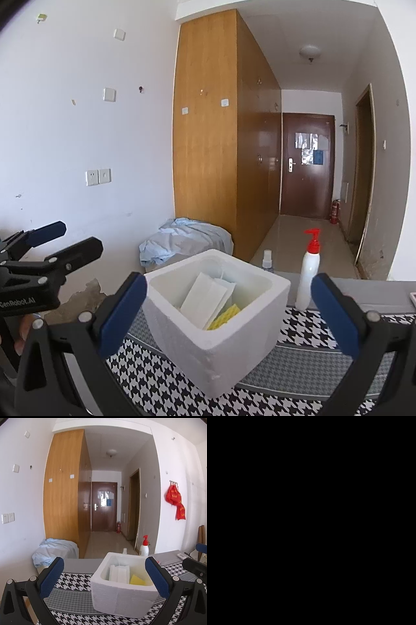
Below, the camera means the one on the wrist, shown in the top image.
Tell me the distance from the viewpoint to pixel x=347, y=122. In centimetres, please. Its depth is about 252.7 centimetres.
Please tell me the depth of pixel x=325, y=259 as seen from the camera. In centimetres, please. Pixel x=325, y=259 sits about 201.1 centimetres away.
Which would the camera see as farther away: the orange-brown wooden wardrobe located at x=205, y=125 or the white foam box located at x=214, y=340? the orange-brown wooden wardrobe
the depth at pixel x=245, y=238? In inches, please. 73.6 inches.
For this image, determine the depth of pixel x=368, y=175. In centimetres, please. It's about 200.1 centimetres away.
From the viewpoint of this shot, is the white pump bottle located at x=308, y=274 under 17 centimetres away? No.
